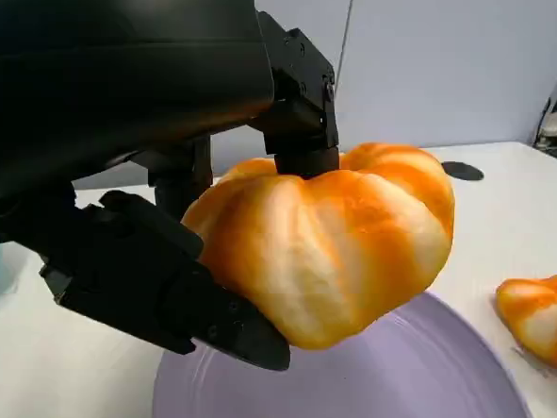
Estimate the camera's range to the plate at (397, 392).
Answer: 8.7in
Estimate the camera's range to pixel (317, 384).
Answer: 8.8in
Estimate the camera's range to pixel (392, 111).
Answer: 20.1in
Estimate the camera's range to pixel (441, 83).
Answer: 20.0in
